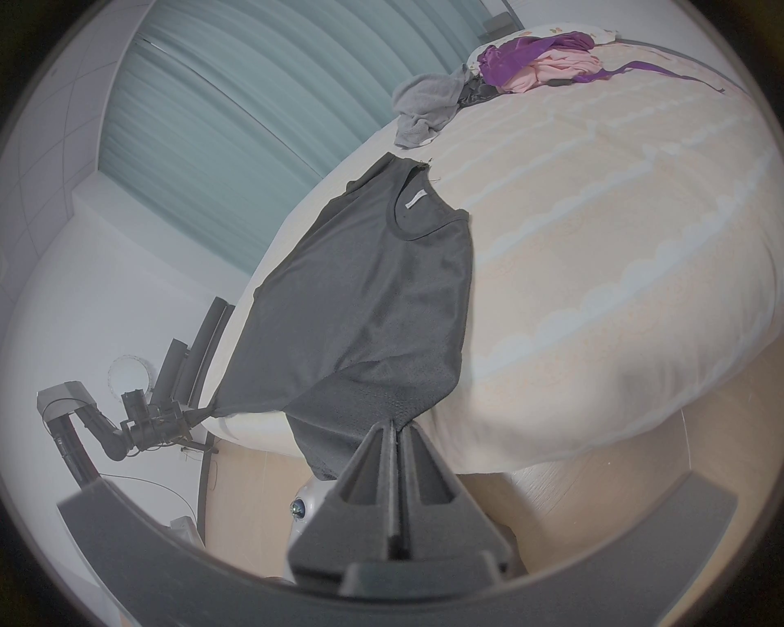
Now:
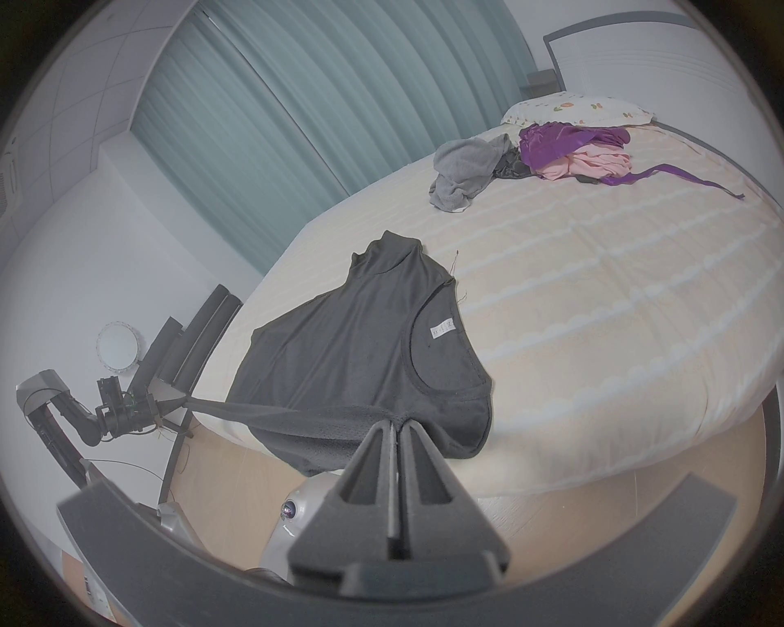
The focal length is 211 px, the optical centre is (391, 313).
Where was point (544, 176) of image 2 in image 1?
[513, 91]
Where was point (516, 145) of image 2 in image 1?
[477, 71]
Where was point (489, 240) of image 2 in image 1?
[462, 152]
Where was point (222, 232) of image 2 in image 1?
[209, 245]
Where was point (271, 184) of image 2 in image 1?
[246, 185]
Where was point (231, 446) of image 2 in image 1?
[253, 452]
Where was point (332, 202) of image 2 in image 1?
[310, 188]
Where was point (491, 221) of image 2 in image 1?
[461, 138]
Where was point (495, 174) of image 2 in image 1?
[461, 103]
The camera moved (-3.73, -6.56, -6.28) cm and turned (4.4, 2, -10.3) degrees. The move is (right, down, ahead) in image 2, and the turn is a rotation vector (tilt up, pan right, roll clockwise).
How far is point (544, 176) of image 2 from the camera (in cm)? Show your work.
In image 1: (513, 91)
Lens distortion: too large to triangulate
Depth by eye ≈ 36.4 cm
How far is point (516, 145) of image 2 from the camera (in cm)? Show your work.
In image 1: (477, 71)
Lens distortion: too large to triangulate
Depth by eye ≈ 41.3 cm
